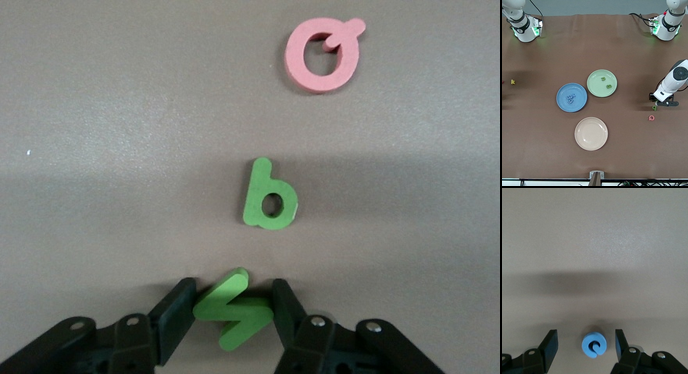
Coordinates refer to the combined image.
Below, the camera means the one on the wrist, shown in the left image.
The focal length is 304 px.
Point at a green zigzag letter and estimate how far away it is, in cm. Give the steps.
Pixel: (233, 310)
Opposite edges: (214, 285), (252, 335)
Size in pixels = sqrt((252 - 214)^2 + (335 - 285)^2) = 63 px
Physical size ≈ 3.1 cm
Depth = focal length * physical size / size in pixels = 304 * 3.1 / 63 = 15.0 cm
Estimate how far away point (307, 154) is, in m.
0.148
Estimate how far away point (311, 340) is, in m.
0.100
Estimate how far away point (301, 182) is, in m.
0.149
